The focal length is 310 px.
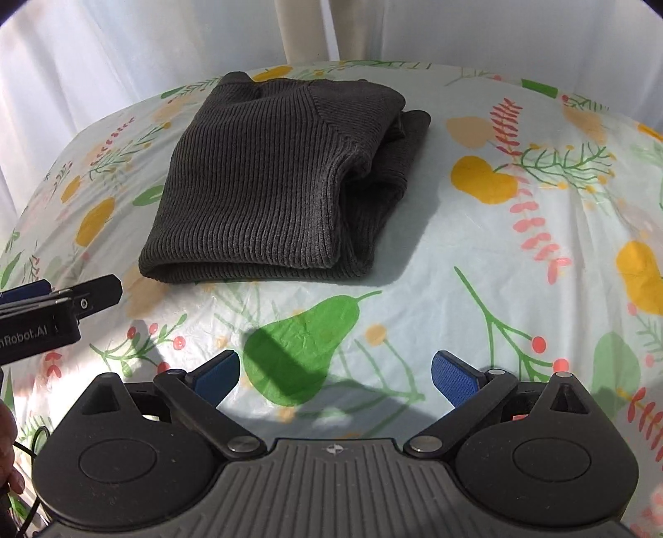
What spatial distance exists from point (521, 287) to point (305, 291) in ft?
0.499

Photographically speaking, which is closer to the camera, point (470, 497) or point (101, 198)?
point (470, 497)

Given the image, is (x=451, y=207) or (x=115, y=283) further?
(x=451, y=207)

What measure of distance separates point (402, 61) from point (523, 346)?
43.6 cm

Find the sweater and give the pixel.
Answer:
(269, 182)

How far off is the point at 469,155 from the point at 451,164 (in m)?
0.025

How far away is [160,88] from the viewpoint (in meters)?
0.433

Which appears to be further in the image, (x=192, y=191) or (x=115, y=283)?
(x=192, y=191)

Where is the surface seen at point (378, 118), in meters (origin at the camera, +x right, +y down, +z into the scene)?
(0.032, -0.127, 0.216)

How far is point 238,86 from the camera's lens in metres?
0.291

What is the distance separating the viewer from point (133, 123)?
0.393 meters

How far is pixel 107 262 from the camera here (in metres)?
0.256

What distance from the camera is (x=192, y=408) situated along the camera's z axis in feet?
0.223

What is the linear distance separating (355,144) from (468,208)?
102mm

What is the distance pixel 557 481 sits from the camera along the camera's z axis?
0.037 m

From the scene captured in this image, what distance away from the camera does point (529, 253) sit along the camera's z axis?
0.652 ft

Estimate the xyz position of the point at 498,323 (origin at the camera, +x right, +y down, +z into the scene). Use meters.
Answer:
(0.105, 0.028, 0.180)

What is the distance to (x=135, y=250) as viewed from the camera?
0.835 feet
